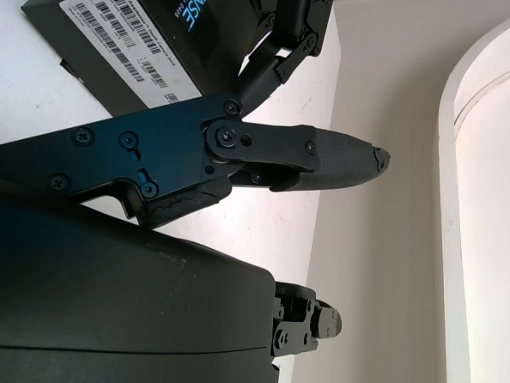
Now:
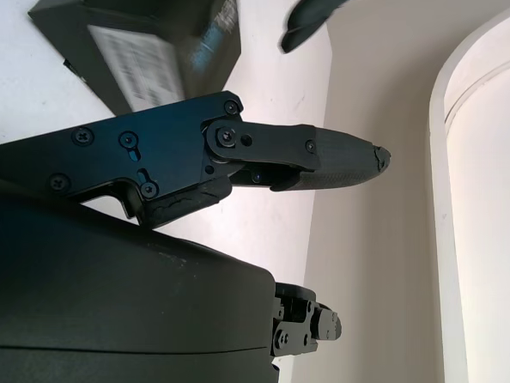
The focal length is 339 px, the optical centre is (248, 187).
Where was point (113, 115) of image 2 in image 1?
[111, 116]
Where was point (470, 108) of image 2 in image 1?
[481, 112]
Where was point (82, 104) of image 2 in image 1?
[79, 105]
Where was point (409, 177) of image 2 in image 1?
[416, 181]
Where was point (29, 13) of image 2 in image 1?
[22, 8]
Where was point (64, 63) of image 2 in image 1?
[61, 64]
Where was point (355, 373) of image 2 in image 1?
[356, 379]
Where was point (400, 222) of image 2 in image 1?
[406, 227]
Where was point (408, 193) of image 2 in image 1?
[414, 198]
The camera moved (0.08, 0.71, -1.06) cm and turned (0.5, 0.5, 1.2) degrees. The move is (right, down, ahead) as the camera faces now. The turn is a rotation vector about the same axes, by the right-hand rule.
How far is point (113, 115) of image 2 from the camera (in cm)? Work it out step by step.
Match in image 1: (111, 116)
Lens distortion: small
With the camera's turn undone = (111, 116) rotated by (-0.5, -0.5, -1.2) degrees = (106, 122)
Disparity in x = 106 - 113 = -7 px, too small to triangulate
Depth ~ 21.7 cm
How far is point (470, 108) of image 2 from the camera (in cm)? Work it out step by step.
Match in image 1: (481, 112)
Lens distortion: small
With the camera's turn undone = (481, 112) rotated by (-0.5, -0.5, -1.2) degrees = (475, 111)
Disparity in x = 475 - 470 = 5 px, too small to triangulate
Depth ~ 72.7 cm
